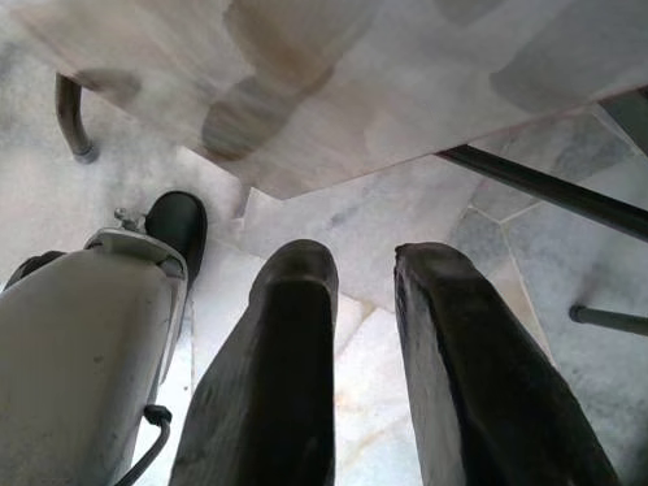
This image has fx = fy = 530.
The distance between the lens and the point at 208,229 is 63.5 centimetres.
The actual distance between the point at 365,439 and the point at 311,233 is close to 28.7 centimetres.
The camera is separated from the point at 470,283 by 7.8 centimetres.
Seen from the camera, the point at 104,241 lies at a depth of 31.9 centimetres.
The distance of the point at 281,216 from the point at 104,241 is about 33.7 centimetres.
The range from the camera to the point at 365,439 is 70.2 centimetres.
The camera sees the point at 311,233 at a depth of 65.2 centimetres.
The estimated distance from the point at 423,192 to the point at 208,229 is 27.3 centimetres.
